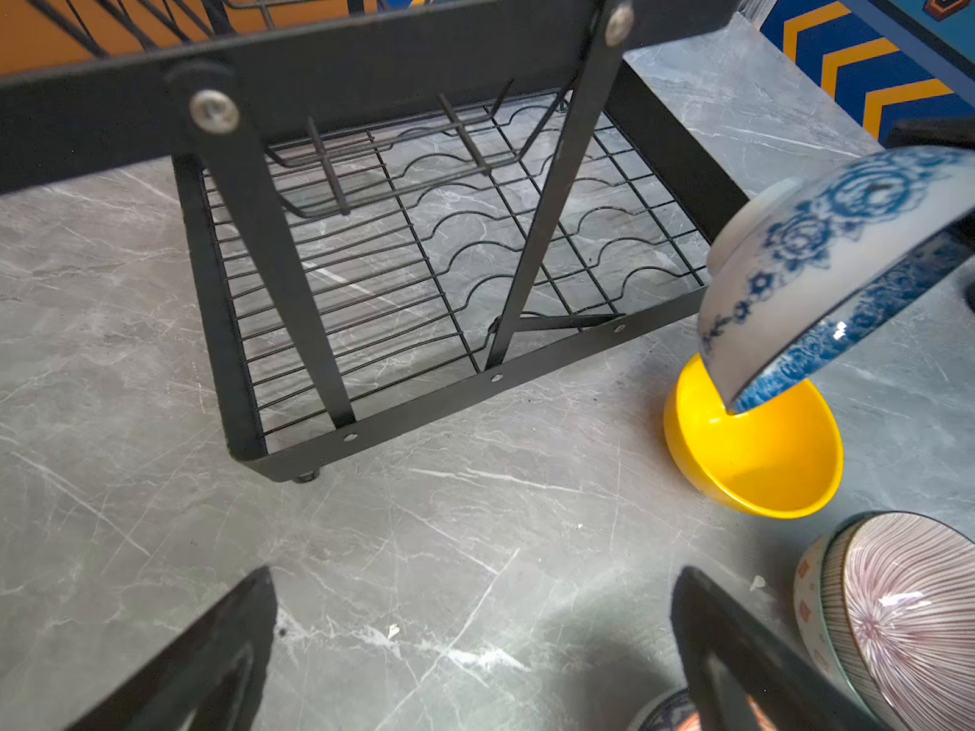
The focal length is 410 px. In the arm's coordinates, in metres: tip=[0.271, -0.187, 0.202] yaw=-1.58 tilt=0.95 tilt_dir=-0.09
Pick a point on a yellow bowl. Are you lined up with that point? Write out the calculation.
Yellow bowl: at (761, 460)
Going straight down, the gripper lands at: (439, 591)
Gap right in the image: about 0.237 m
Gap up in the image: about 0.077 m
Image right, in the arm's axes = (cos(yaw), sin(yaw)) = (cos(-1.58), sin(-1.58)) = (-0.009, -1.000)
Image up, in the arm's axes = (-sin(yaw), cos(yaw)) = (1.000, -0.009)
Move = gap right * image right + gap up * image up = 0.237 * (-0.009, -1.000) + 0.077 * (1.000, -0.009) = (0.075, -0.238) m
New position = tip + move = (0.271, -0.187) + (0.075, -0.238) = (0.346, -0.425) m
Distance to move = sqrt(0.075^2 + (-0.238)^2) = 0.250 m
Lined up (within 0.02 m)? 0.250 >= 0.02, so no
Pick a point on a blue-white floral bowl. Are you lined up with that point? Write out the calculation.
Blue-white floral bowl: at (842, 252)
Going straight down, the gripper lands at: (439, 591)
Gap right in the image: about 0.112 m
Gap up in the image: about 0.085 m
Image right, in the arm's axes = (cos(yaw), sin(yaw)) = (cos(-1.58), sin(-1.58)) = (-0.009, -1.000)
Image up, in the arm's axes = (-sin(yaw), cos(yaw)) = (1.000, -0.009)
Move = gap right * image right + gap up * image up = 0.112 * (-0.009, -1.000) + 0.085 * (1.000, -0.009) = (0.084, -0.113) m
New position = tip + move = (0.271, -0.187) + (0.084, -0.113) = (0.355, -0.300) m
Distance to move = sqrt(0.084^2 + (-0.113)^2) = 0.141 m
Lined up (within 0.02 m)? 0.141 >= 0.02, so no
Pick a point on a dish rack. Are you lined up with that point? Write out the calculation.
Dish rack: at (452, 217)
Going straight down, the gripper lands at: (439, 591)
Gap right in the image: about 0.002 m
Gap up in the image: about 0.292 m
Image right, in the arm's axes = (cos(yaw), sin(yaw)) = (cos(-1.58), sin(-1.58)) = (-0.009, -1.000)
Image up, in the arm's axes = (-sin(yaw), cos(yaw)) = (1.000, -0.009)
Move = gap right * image right + gap up * image up = 0.002 * (-0.009, -1.000) + 0.292 * (1.000, -0.009) = (0.292, -0.005) m
New position = tip + move = (0.271, -0.187) + (0.292, -0.005) = (0.563, -0.192) m
Distance to move = sqrt(0.292^2 + (-0.005)^2) = 0.292 m
Lined up (within 0.02 m)? 0.292 >= 0.02, so no
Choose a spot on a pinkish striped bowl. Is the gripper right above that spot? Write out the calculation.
Pinkish striped bowl: at (939, 638)
Going straight down, the gripper lands at: (439, 591)
Gap right in the image: about 0.302 m
Gap up in the image: about -0.026 m
Image right, in the arm's axes = (cos(yaw), sin(yaw)) = (cos(-1.58), sin(-1.58)) = (-0.009, -1.000)
Image up, in the arm's axes = (-sin(yaw), cos(yaw)) = (1.000, -0.009)
Move = gap right * image right + gap up * image up = 0.302 * (-0.009, -1.000) + (-0.026) * (1.000, -0.009) = (-0.029, -0.302) m
New position = tip + move = (0.271, -0.187) + (-0.029, -0.302) = (0.242, -0.489) m
Distance to move = sqrt((-0.029)^2 + (-0.302)^2) = 0.303 m
Lined up (within 0.02 m)? 0.303 >= 0.02, so no
